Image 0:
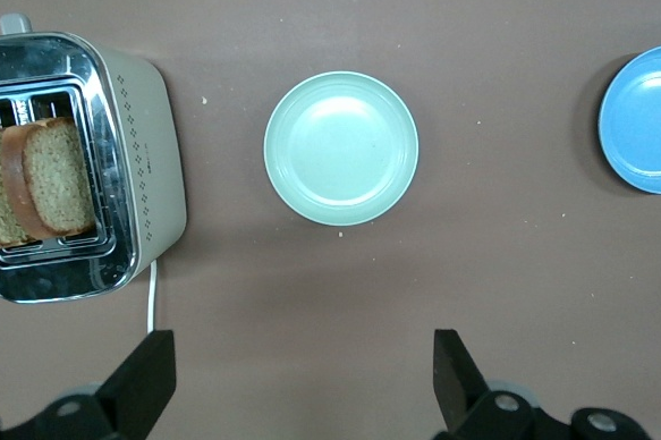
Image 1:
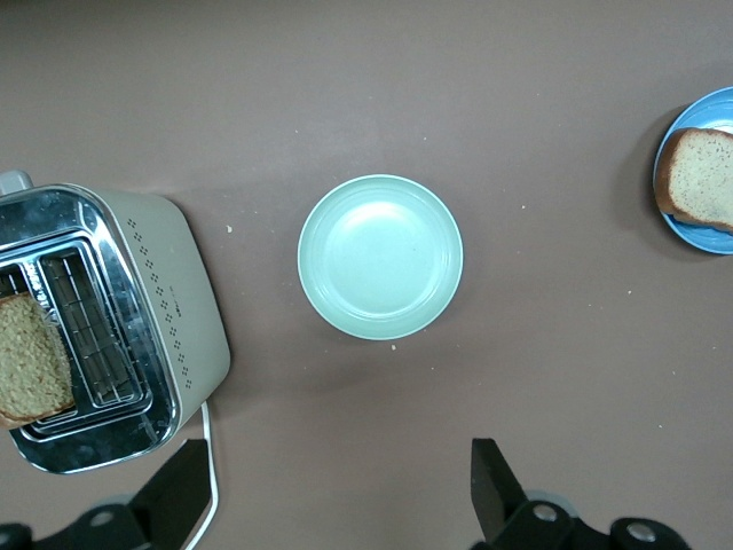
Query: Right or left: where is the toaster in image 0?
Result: left
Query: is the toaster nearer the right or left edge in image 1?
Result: left
